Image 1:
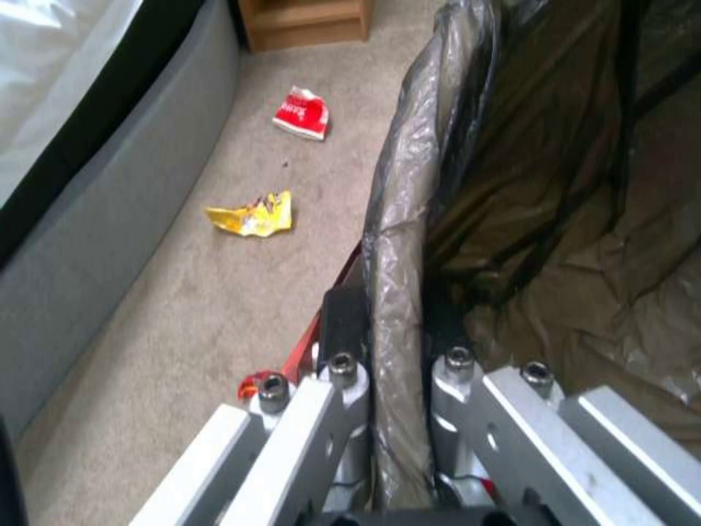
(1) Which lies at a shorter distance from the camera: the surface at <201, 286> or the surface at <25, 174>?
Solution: The surface at <25, 174>
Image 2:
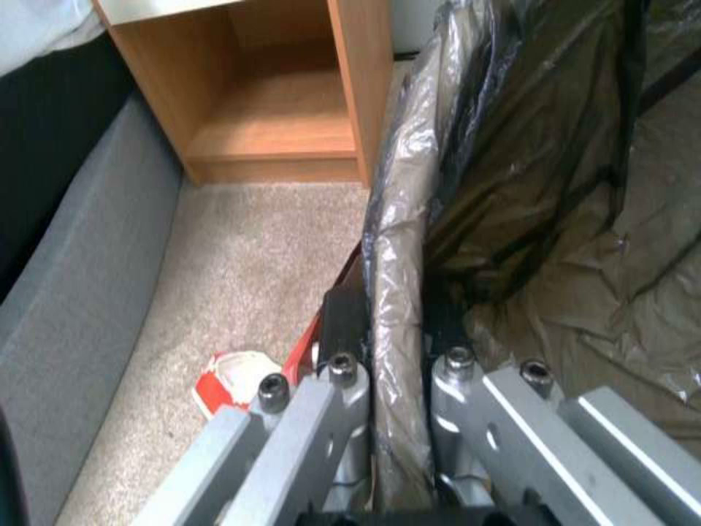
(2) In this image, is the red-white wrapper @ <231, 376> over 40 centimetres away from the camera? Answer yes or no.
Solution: Yes
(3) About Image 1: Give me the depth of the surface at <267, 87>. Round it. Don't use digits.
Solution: One hundred nineteen centimetres
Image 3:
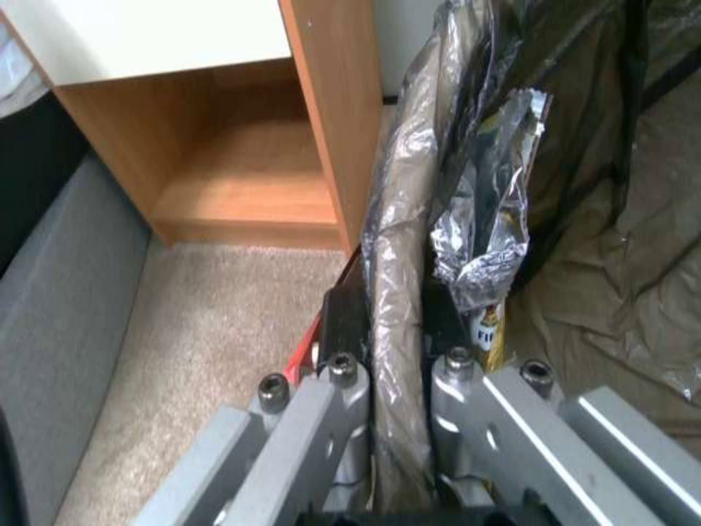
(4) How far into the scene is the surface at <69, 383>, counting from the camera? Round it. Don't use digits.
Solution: Fifty-six centimetres
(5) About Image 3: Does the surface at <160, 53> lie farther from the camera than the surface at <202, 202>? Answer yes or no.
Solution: No
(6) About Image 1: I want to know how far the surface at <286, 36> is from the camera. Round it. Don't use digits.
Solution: One hundred thirty-two centimetres
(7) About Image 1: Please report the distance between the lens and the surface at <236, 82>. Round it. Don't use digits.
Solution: One hundred nineteen centimetres
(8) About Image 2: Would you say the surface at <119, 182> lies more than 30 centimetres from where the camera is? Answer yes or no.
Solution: Yes
